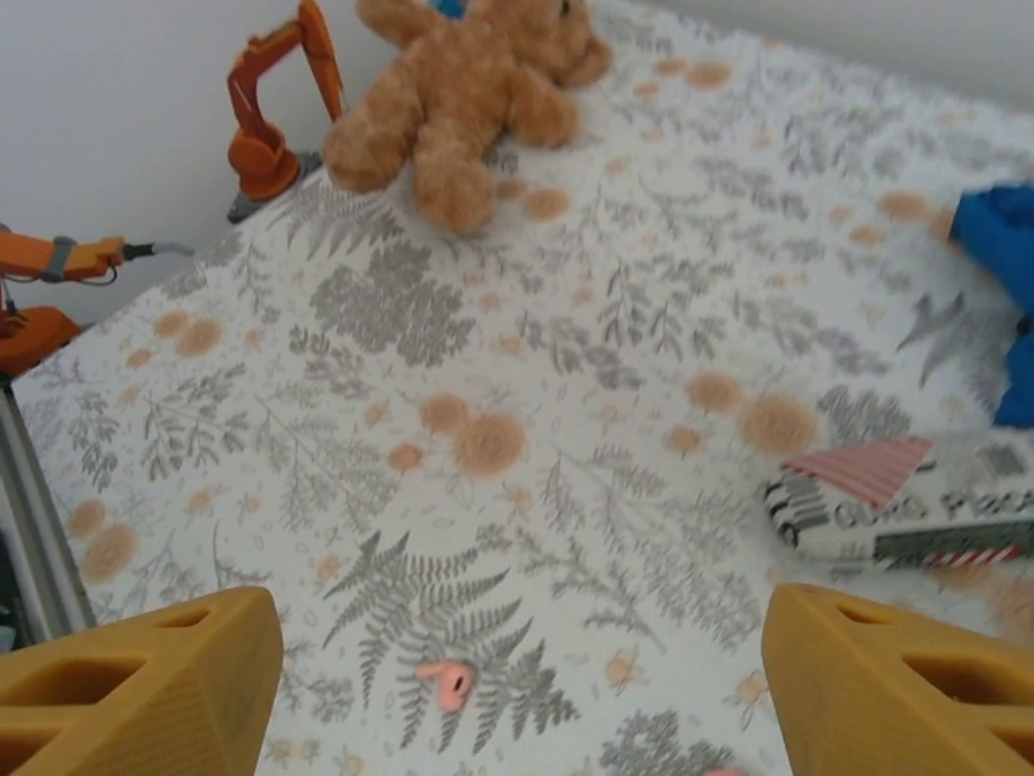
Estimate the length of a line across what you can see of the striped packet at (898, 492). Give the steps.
Physical size ~ 6.5 cm
Opposite edges: (897, 439), (900, 566)
Size in the image = sqrt((900 - 897)**2 + (566 - 439)**2) = 127 px
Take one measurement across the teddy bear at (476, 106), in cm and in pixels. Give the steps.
Physical size ~ 17.4 cm
Opposite edges: (375, 82), (578, 131)
Size in the image = sqrt((578 - 375)**2 + (131 - 82)**2) = 209 px
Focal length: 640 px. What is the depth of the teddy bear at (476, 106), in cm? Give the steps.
Distance = focal length * physical size / size in the image = 640 * 17.4 / 209 = 53.3 cm
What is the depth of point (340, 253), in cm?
54.5
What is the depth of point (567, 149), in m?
0.555
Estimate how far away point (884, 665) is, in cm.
6.8
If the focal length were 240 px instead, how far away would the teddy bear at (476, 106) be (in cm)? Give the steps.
Distance = focal length * physical size / size in the image = 240 * 17.4 / 209 = 20.0 cm
